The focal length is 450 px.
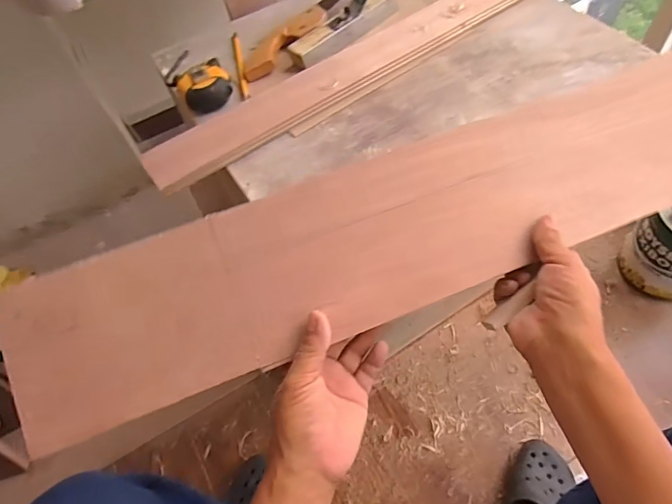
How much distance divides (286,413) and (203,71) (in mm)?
503

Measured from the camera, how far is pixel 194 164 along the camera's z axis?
0.582 meters

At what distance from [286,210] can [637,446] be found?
1.124 feet

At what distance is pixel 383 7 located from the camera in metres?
0.714

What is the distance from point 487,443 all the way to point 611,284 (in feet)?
1.486

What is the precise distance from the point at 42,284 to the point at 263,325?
0.182 metres

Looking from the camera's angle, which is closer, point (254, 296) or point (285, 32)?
point (254, 296)

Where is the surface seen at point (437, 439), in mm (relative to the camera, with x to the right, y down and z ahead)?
(192, 353, 830)

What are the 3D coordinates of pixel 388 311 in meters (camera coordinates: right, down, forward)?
(0.049, 0.055, 0.413)

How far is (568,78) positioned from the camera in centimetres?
61.1

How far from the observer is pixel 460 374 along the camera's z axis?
34.92 inches

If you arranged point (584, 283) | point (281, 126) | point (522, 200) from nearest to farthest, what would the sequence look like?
point (584, 283) < point (522, 200) < point (281, 126)

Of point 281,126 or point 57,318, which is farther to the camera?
point 281,126

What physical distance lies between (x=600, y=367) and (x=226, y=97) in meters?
0.574

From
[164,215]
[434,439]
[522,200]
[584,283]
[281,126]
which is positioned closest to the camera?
[584,283]

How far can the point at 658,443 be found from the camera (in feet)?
1.033

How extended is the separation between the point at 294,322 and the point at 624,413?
10.82 inches

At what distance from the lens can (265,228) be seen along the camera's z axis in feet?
1.381

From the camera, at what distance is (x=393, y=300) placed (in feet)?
1.363

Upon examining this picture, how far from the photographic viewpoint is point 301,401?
0.364 m

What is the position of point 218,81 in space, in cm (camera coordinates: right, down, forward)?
(-16.5, -24.0, 64.3)

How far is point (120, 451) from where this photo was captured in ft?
3.311

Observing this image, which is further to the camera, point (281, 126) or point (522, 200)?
point (281, 126)
